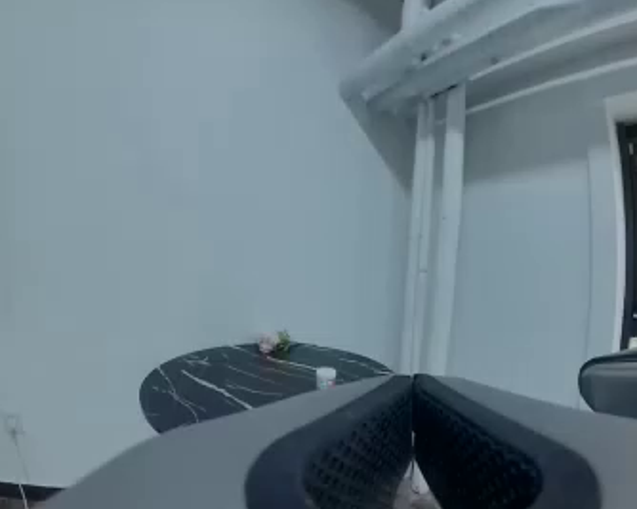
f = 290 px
Please estimate how far point (212, 336) lies from point (185, 206).
Options: 1.0 meters | 0.6 meters

0.6 meters

What is the distance between the camera and point (214, 208)?
Options: 1.3 meters | 0.7 meters | 0.4 meters

1.3 meters

How far is point (212, 336) from where the picture was taken?
Options: 1.3 meters | 0.6 meters

1.3 meters

